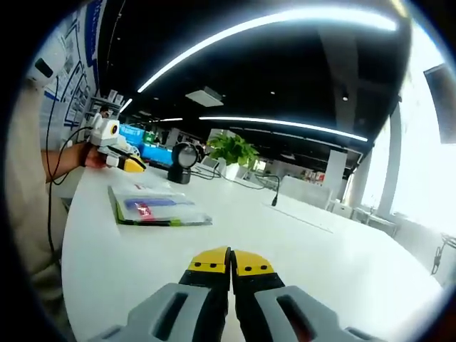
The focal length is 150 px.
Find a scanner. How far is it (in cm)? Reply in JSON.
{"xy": [182, 161], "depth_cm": 47.3}
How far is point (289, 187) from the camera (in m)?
1.197
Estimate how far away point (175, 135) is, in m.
5.212
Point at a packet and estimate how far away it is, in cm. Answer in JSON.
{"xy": [153, 205], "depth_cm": 20.4}
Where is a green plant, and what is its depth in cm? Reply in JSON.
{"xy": [231, 149], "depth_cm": 98.4}
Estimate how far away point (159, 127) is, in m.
5.179
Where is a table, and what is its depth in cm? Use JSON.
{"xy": [342, 263], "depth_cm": 19.2}
